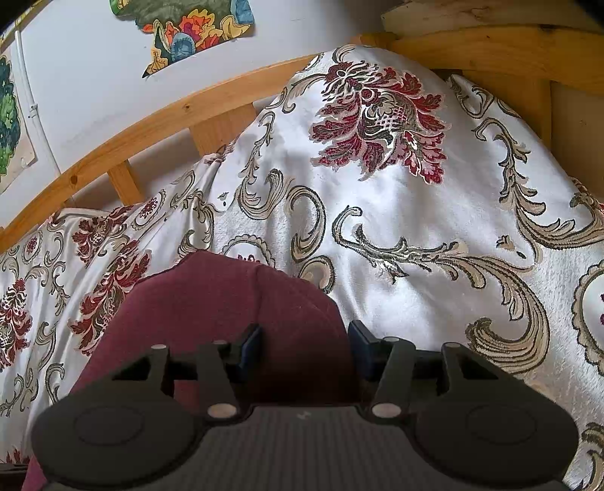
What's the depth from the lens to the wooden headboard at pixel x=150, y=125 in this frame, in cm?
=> 39.5 cm
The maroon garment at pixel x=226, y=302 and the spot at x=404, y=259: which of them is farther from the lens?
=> the spot at x=404, y=259
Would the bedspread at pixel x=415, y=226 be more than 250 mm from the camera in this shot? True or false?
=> false
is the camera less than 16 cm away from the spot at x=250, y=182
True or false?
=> false
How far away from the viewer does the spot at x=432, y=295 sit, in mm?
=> 149 mm
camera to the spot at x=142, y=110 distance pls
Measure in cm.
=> 42.8 cm
